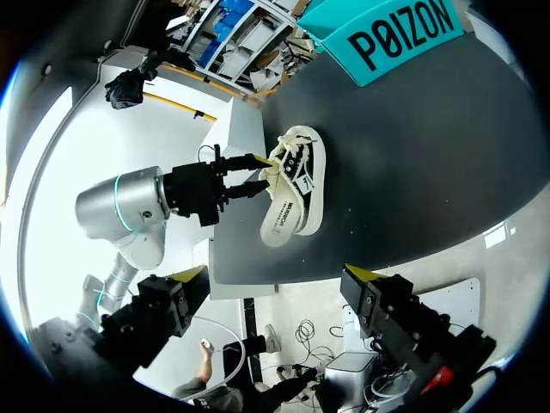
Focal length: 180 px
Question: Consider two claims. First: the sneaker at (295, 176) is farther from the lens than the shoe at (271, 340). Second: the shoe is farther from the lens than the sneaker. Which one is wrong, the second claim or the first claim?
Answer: the first claim

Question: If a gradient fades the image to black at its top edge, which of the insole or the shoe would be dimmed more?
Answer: the insole

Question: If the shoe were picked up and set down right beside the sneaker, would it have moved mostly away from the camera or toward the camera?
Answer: toward the camera

